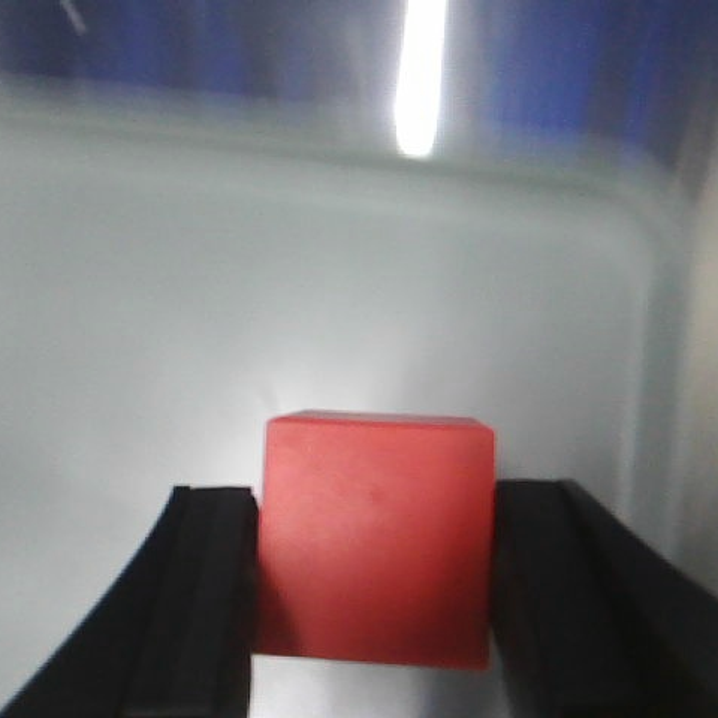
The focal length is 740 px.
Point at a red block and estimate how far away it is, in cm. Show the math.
Location: (377, 512)
Endpoints: (370, 659), (381, 416)
Apparent size = √((381 - 370)² + (659 - 416)²) = 243 px
Real size ≈ 3.6 cm
Depth = focal length · real size / apparent size = 740 · 3.6 / 243 = 11.0 cm
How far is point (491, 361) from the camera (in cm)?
23.4
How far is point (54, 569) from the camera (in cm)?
22.9
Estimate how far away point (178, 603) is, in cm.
9.0
